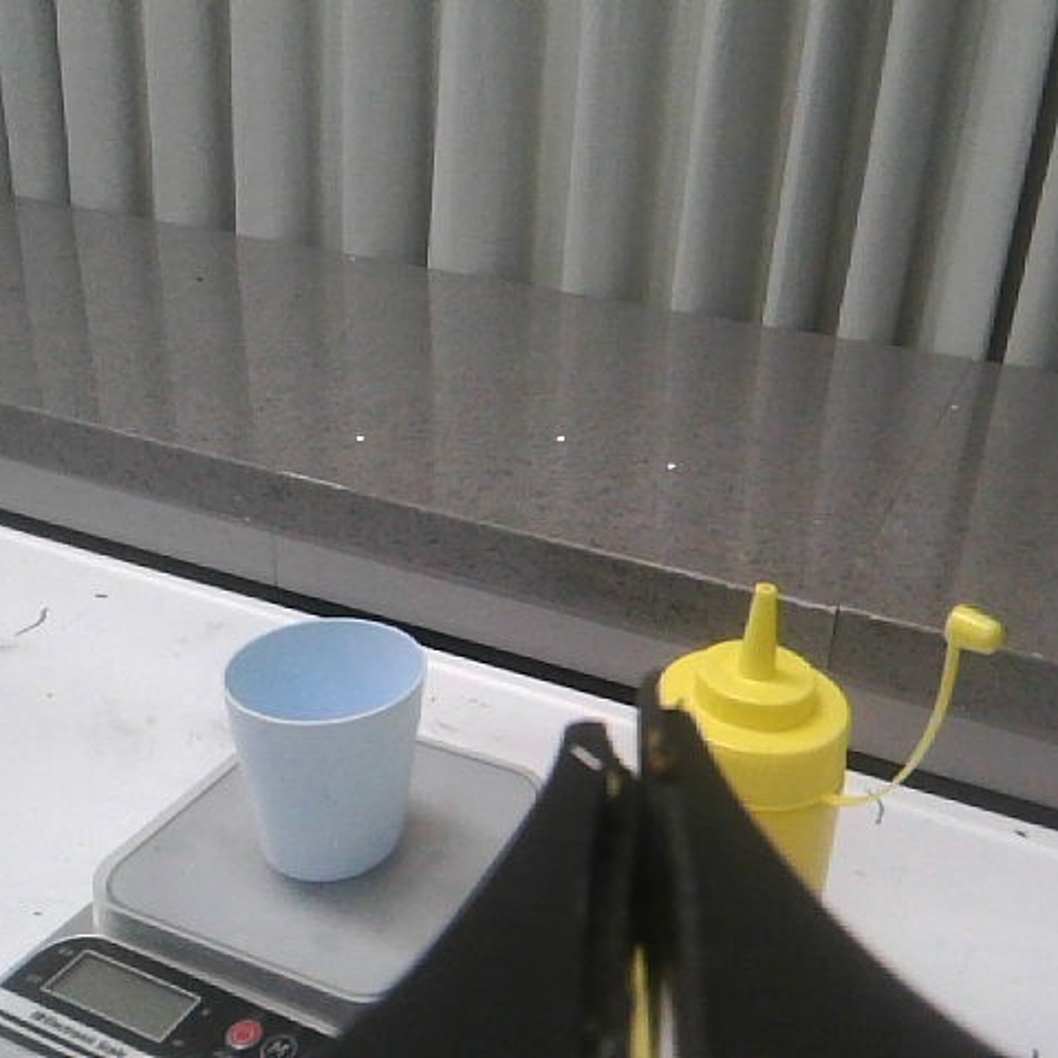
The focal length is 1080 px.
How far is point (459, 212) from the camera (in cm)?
129.3
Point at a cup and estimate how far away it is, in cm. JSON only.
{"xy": [327, 688], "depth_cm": 44.6}
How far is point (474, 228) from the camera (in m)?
1.299
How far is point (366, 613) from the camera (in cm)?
70.1
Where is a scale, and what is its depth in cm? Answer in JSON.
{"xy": [201, 953], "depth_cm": 40.1}
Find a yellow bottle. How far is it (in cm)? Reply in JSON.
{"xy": [774, 717], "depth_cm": 32.6}
